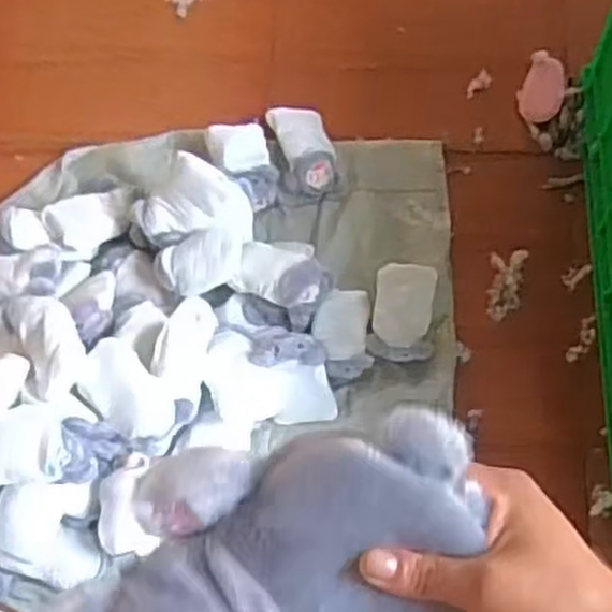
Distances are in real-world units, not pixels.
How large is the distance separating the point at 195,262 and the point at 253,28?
590 mm

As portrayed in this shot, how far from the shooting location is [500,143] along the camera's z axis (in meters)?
1.65

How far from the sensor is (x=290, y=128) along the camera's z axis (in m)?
1.62

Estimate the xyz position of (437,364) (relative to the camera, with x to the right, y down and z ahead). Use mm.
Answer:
(239, 106, 1472)

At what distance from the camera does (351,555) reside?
13.22 inches

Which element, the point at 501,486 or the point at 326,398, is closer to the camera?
the point at 501,486

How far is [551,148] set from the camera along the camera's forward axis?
1619 mm

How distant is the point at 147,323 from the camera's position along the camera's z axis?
1391mm

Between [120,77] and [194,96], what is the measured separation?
0.15 meters

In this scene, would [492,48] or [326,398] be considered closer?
[326,398]

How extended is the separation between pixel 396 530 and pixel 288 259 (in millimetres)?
1170

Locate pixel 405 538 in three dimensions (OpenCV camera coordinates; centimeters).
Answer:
(4.1, 9.7, 33.1)

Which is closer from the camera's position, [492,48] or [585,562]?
[585,562]

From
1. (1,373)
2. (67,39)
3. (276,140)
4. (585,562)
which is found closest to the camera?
(585,562)

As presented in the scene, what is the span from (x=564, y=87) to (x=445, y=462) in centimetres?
149.3

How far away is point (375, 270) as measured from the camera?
5.173ft

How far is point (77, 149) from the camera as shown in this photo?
1.69 meters

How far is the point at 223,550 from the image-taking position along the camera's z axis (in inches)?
13.58

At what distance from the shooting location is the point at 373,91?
1.75 meters

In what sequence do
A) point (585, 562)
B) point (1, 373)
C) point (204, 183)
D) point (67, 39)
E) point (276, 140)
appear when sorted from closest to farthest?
point (585, 562), point (1, 373), point (204, 183), point (276, 140), point (67, 39)

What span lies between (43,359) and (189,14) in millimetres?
852

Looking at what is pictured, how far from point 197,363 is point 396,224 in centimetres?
48.2

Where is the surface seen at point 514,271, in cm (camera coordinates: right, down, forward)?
(39.7, -6.5, 154.8)
